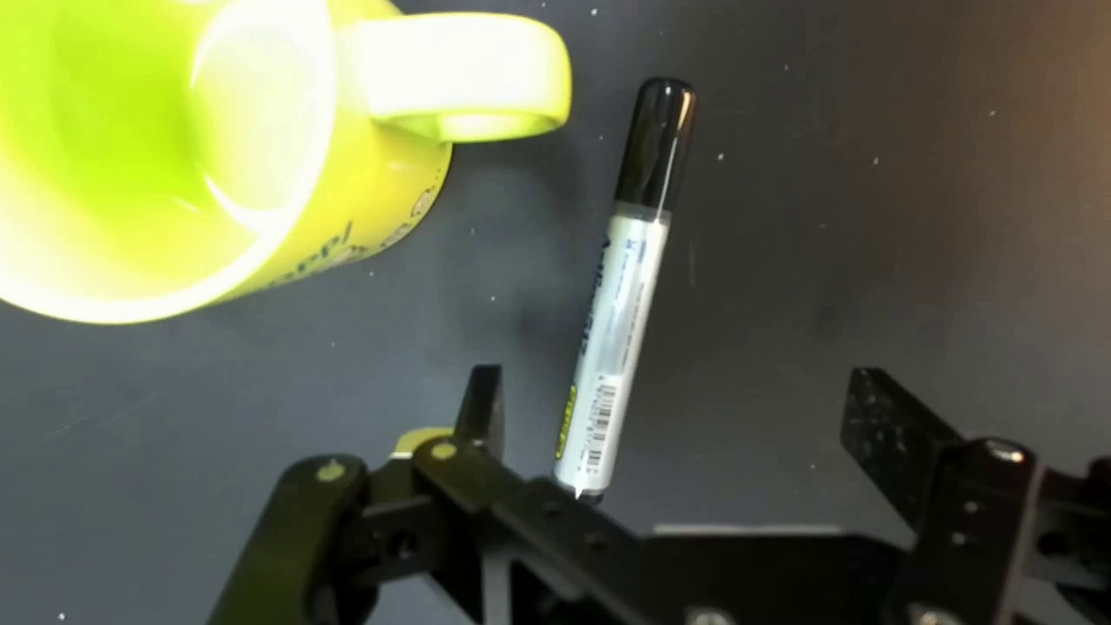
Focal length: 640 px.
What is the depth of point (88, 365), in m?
0.22
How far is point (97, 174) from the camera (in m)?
0.15
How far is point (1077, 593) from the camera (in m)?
0.11
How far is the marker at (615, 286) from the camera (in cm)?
18.1
